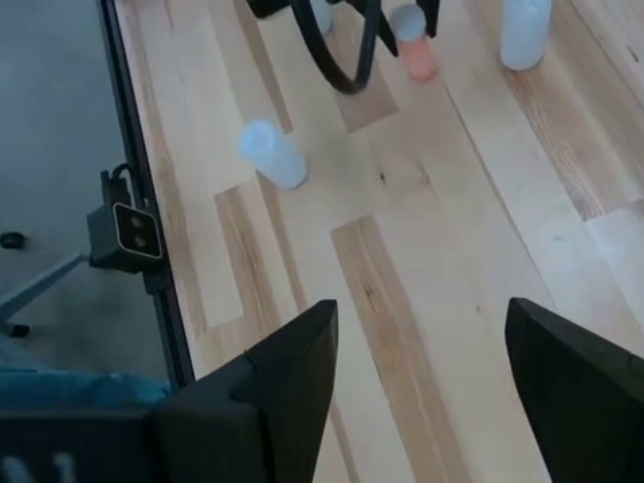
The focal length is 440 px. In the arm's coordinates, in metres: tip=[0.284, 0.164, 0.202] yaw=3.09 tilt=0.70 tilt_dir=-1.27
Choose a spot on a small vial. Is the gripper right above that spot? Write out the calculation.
Small vial: pixel (415, 52)
Spot straight below the gripper: (481, 353)
Gap right in the picture ≈ -0.033 m
Gap up in the picture ≈ 0.223 m
Picture right, in the arm's axes = (cos(yaw), sin(yaw)) = (cos(3.09), sin(3.09)) = (-0.999, 0.052)
Picture up, in the arm's axes = (-sin(yaw), cos(yaw)) = (-0.052, -0.999)
Move = gap right * picture right + gap up * picture up = -0.033 * (-0.999, 0.052) + 0.223 * (-0.052, -0.999) = (0.021, -0.224) m
New position = tip + move = (0.284, 0.164) + (0.021, -0.224) = (0.305, -0.060) m
Distance to move = sqrt(0.021^2 + (-0.224)^2) = 0.225 m
Lined up (within 0.02 m)? 0.225 >= 0.02, so no
